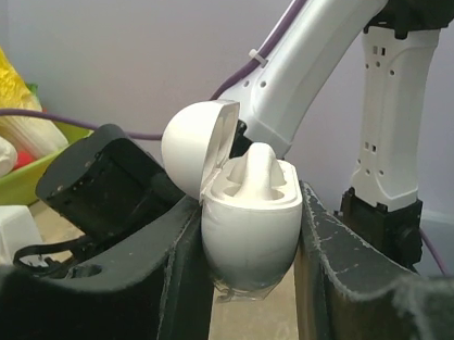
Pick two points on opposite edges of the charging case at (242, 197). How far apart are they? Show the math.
True size: about 5.3 cm
Edge pixels: (201, 103), (279, 280)
Size in the image = sqrt((279 - 201)^2 + (280 - 103)^2) = 193 px
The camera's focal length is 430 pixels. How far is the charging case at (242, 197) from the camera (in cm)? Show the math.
Distance from the camera = focal length * true size / size in the image = 430 * 5.3 / 193 = 11.8 cm
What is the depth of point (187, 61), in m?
0.803
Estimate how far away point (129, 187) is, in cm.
28.9
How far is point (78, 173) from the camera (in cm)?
26.9
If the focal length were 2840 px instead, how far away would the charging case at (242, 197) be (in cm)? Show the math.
Distance from the camera = focal length * true size / size in the image = 2840 * 5.3 / 193 = 78.0 cm
